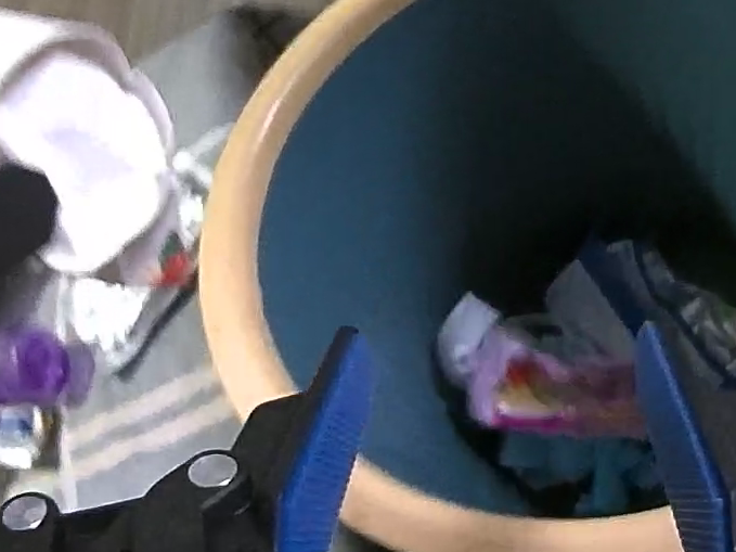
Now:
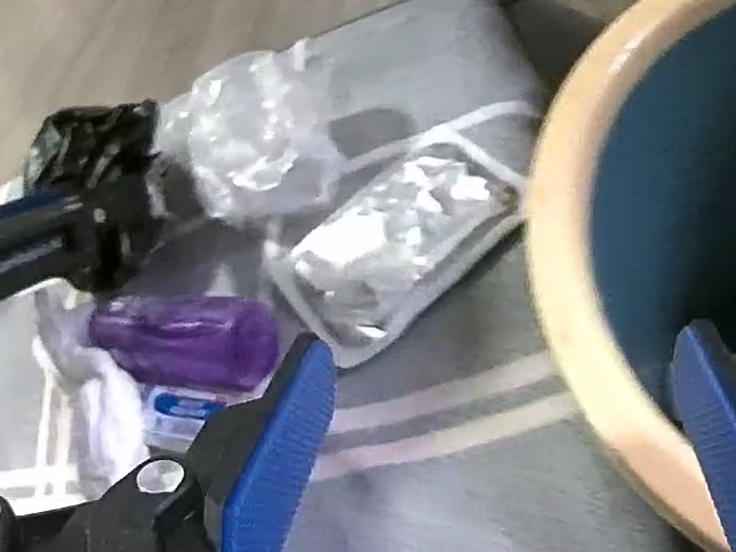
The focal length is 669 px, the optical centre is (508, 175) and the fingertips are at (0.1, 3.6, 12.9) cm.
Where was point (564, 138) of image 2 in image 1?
[228, 174]
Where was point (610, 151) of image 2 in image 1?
[283, 175]
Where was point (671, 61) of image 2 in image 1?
[349, 72]
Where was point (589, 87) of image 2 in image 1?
[255, 119]
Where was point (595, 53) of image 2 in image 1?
[266, 84]
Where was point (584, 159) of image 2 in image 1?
[249, 191]
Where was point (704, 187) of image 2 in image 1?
[440, 178]
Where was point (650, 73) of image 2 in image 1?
[324, 90]
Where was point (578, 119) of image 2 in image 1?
[241, 154]
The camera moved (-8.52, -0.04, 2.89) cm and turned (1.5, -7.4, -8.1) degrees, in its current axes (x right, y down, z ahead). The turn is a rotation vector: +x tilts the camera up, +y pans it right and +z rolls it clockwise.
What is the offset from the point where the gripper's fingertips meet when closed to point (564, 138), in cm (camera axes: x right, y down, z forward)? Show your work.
Match in image 1: (228, 174)
Lens distortion: large, but it has little effect on this depth
Without the rotation = (228, 174) rotated by (-1.5, 7.4, 8.1) degrees = (326, 159)
Shift in x = 326 − 564 = -238 px
Pixels from centre = 326 − 508 = -182 px
Depth = (focal length × move right − pixels from centre × move ahead) ÷ shift = (669 × (-8.52) − (-182) × 2.89) ÷ (-238) = (-5699.88 − (-525.98)) ÷ (-238) = -5173.9 ÷ (-238) = 21.7 cm
Right of the camera = (x − centre x) × depth ÷ focal length = (564 − 508) × 21.7 ÷ 669 = 1.8 cm
Down from the camera = (y − centre y) × depth ÷ focal length = (138 − 175) × 21.7 ÷ 669 = -1.2 cm
Offset = (right, down, depth) − fingertips = (1.8, -1.2, 21.7) − (0.1, 3.6, 12.9) = (1.7, -4.8, 8.8) cm
Between the fingers? no
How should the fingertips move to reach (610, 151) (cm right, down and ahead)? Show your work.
Match in image 1: (283, 175)
Lens distortion: small
Without the rotation = (283, 175) rotated by (-1.5, 7.4, 8.1) degrees = (376, 168)
Shift in x = 376 − 610 = -234 px
Pixels from centre = 376 − 508 = -132 px
Depth = (focal length × move right − pixels from centre × move ahead) ÷ shift = (669 × (-8.52) − (-132) × 2.89) ÷ (-234) = (-5699.88 − (-381.48)) ÷ (-234) = -5318.4 ÷ (-234) = 22.7 cm
Right of the camera = (x − centre x) × depth ÷ focal length = (610 − 508) × 22.7 ÷ 669 = 3.5 cm
Down from the camera = (y − centre y) × depth ÷ focal length = (151 − 175) × 22.7 ÷ 669 = -0.8 cm
Offset = (right, down, depth) − fingertips = (3.5, -0.8, 22.7) − (0.1, 3.6, 12.9) = (3.4, -4.4, 9.8) cm
Between the fingers? no
